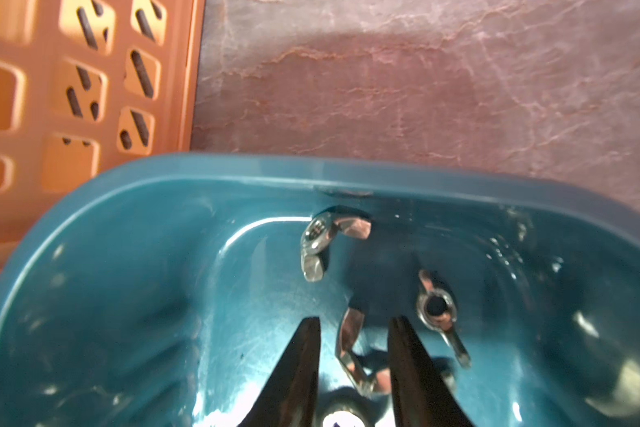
(1) For the gripper to line up with the beige slotted plastic file organiser at [84, 12], what vertical move in the end effector's frame is needed? In cm, please. Answer in JSON. Use signs: + is down.
Solution: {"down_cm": -9}
(2) Is the beige slotted plastic file organiser at [84, 12] on the gripper's right or left side? Answer in JSON.
Solution: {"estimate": "left"}
(3) How far forward is the beige slotted plastic file organiser at [84, 12], measured from the fingertips along where the gripper points? In cm, please. Answer in JSON.
Solution: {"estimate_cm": 3}
